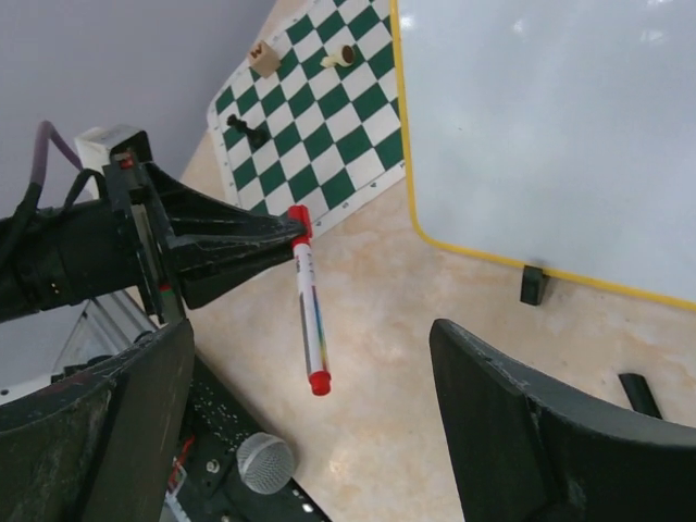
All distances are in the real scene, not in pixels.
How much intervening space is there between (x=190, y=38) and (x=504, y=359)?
0.707 m

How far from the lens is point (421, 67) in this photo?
1.107ft

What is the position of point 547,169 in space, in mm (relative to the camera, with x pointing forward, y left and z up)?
(317, -131, 61)

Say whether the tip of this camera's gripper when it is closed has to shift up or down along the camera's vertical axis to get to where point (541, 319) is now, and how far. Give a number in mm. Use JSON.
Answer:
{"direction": "down", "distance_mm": 23}

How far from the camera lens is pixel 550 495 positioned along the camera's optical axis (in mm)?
72

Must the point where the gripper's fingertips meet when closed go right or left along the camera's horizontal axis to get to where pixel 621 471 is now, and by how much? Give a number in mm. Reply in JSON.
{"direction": "right", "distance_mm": 43}

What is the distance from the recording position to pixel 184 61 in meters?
0.675

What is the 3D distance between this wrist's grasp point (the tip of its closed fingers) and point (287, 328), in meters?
0.358

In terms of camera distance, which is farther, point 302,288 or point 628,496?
point 302,288

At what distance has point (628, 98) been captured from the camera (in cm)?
26.7

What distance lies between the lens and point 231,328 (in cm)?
54.4

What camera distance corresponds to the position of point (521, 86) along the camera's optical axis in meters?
0.300

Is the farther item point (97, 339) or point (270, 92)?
point (97, 339)

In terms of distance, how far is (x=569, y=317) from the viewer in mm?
359

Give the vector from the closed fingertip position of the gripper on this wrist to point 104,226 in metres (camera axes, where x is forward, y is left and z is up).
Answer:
(0.106, 0.124, 0.041)

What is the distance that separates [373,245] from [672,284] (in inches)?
9.74

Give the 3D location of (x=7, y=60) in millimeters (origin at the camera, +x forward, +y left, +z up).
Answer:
(530, 402, 236)

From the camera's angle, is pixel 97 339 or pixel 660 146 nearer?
pixel 660 146

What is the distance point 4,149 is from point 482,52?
0.578m

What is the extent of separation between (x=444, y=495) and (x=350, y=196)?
0.963ft

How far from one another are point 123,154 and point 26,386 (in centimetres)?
60.9

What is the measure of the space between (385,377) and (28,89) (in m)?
0.547

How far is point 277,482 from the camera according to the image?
0.428 metres

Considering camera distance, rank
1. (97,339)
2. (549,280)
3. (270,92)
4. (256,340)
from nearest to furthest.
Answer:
(549,280)
(256,340)
(270,92)
(97,339)

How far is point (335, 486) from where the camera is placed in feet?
1.374

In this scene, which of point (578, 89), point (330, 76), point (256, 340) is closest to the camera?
point (578, 89)

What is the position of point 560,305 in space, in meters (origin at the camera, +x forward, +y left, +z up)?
(0.364, -0.161, -0.034)
